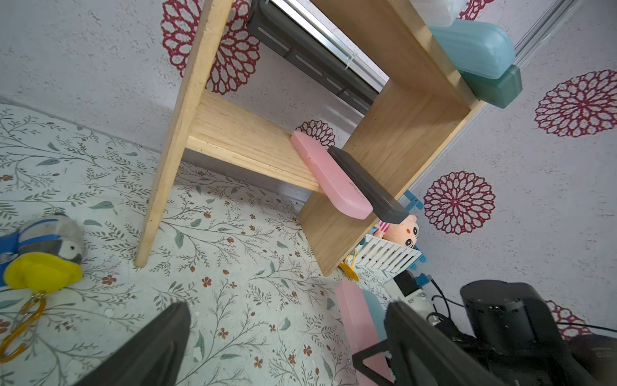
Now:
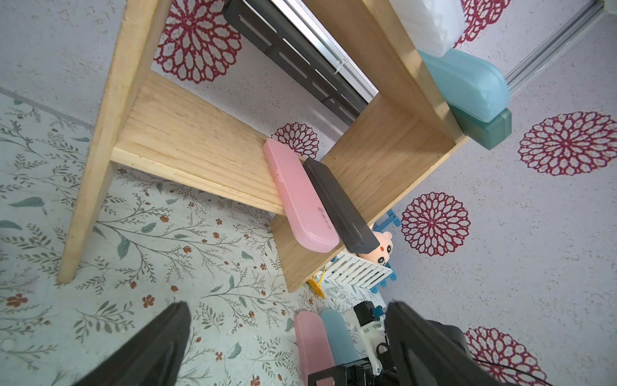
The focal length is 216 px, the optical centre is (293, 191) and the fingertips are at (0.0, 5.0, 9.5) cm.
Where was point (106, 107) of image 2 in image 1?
[187, 101]
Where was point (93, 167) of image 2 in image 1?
[173, 154]
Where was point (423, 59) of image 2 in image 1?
[433, 32]
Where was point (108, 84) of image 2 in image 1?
[189, 83]
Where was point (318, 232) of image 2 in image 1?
[355, 199]
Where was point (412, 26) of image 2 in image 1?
[421, 5]
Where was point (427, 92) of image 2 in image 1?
[439, 62]
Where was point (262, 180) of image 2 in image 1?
[296, 163]
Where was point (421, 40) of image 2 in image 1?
[430, 15]
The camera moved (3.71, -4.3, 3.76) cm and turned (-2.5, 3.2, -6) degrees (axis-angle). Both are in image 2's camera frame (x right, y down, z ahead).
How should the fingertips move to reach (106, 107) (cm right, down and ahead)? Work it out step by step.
In image 1: (187, 101)
Lens distortion: small
Without the rotation = (187, 101) rotated by (2.5, -3.2, 6) degrees = (180, 75)
Parallax in x = 180 − 106 = 74 px
Pixels from centre = 180 − 293 = -113 px
Depth = (focal length × move right − pixels from centre × move ahead) ÷ parallax = (216 × 3.71 − (-113) × 3.76) ÷ 74 = (801.36 − (-424.88)) ÷ 74 = 1226.24 ÷ 74 = 16.6 cm
Right of the camera ≈ -14.3 cm
Down from the camera ≈ -6.1 cm
From the fingertips = (right, down, depth) − fingertips = (-14.3, -6.1, 16.6) − (0.0, 5.0, 9.5) = (-14.3, -11.1, 7.1) cm
Between the fingers? no
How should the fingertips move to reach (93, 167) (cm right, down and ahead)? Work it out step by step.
In image 1: (173, 154)
Lens distortion: small
Without the rotation = (173, 154) rotated by (2.5, -3.2, 6) degrees = (161, 129)
Parallax in x = 161 − 93 = 68 px
Pixels from centre = 161 − 293 = -132 px
Depth = (focal length × move right − pixels from centre × move ahead) ÷ parallax = (216 × 3.71 − (-132) × 3.76) ÷ 68 = (801.36 − (-496.32)) ÷ 68 = 1297.68 ÷ 68 = 19.1 cm
Right of the camera = (x − centre x) × depth ÷ focal length = (93 − 293) × 19.1 ÷ 216 = -17.7 cm
Down from the camera = (y − centre y) × depth ÷ focal length = (167 − 191) × 19.1 ÷ 216 = -2.1 cm
From the fingertips = (right, down, depth) − fingertips = (-17.7, -2.1, 19.1) − (0.0, 5.0, 9.5) = (-17.7, -7.1, 9.6) cm
Between the fingers? no
